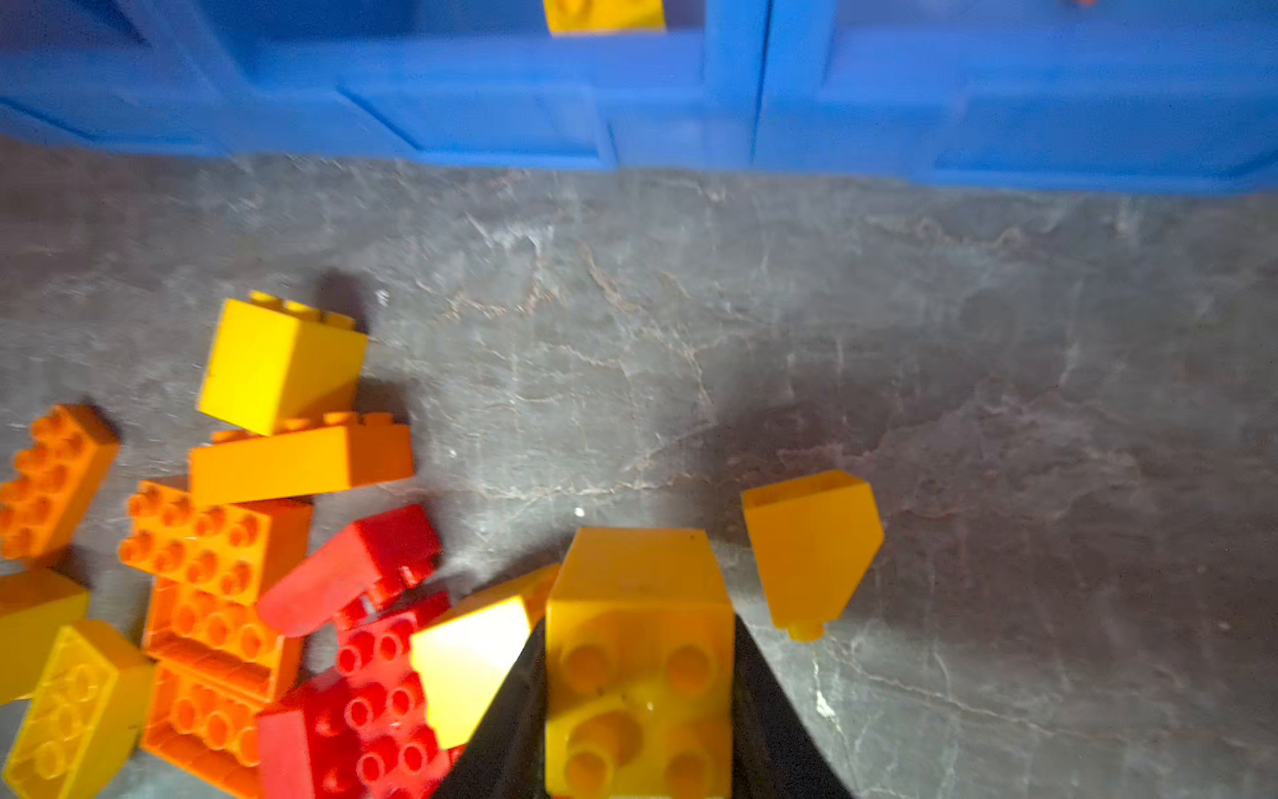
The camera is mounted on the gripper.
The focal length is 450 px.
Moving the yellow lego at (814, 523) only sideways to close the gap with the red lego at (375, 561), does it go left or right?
left
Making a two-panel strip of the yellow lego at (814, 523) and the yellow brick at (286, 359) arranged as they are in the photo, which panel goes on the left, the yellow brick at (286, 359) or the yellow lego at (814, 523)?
the yellow brick
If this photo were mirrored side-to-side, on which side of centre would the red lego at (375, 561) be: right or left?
right
